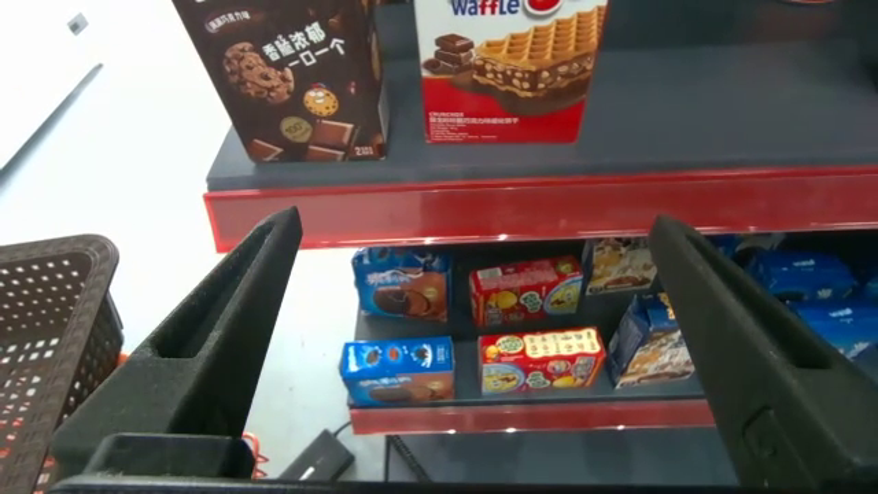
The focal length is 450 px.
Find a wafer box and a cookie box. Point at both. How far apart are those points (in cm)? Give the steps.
Wafer box: pixel (508, 62), depth ~ 22.9 cm
Cookie box: pixel (288, 69), depth ~ 21.8 cm
Difference across the image ~ 10.8 cm
Depth difference = 22.9 - 21.8 = 1.1 cm
Total distance = sqrt(difference across the image**2 + depth difference**2) = sqrt(10.8**2 + 1.1**2) = 10.9 cm
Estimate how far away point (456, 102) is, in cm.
25.0
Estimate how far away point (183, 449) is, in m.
0.064
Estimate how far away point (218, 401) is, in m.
0.082
